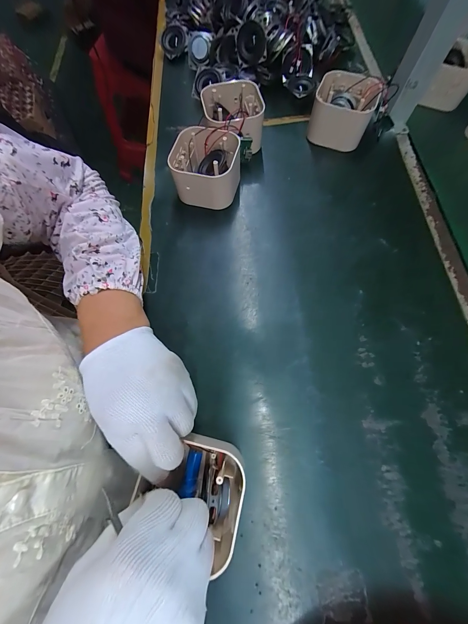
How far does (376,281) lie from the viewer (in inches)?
12.93

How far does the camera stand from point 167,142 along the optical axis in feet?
1.396

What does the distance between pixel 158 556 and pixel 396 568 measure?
0.225 meters

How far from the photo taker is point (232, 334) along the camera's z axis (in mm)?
313

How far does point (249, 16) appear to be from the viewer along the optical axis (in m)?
0.459

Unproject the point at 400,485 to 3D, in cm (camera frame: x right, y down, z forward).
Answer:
(16.6, 17.3, 25.2)

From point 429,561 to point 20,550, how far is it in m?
0.329

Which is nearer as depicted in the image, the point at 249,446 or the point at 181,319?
the point at 249,446

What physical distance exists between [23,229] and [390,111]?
543 mm

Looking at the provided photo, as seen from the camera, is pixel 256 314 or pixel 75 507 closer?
pixel 75 507

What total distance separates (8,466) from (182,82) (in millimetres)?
659

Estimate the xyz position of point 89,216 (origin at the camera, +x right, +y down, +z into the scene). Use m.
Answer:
(-0.157, -0.105, 0.275)

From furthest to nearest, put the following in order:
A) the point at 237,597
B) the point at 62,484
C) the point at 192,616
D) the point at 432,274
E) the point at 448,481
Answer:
the point at 432,274 → the point at 448,481 → the point at 237,597 → the point at 62,484 → the point at 192,616

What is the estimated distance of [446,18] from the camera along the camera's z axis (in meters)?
0.311

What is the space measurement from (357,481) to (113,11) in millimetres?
1320

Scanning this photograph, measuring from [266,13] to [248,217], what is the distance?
37.6cm

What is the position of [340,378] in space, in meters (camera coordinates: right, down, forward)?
(0.122, 0.076, 0.288)

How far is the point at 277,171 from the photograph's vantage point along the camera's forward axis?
1.337ft

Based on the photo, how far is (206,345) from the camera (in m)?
0.309

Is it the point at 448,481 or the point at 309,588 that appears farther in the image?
the point at 448,481

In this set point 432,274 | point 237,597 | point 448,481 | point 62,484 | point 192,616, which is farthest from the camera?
point 432,274

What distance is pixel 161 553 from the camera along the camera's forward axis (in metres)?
0.153

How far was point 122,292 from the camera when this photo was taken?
0.837ft
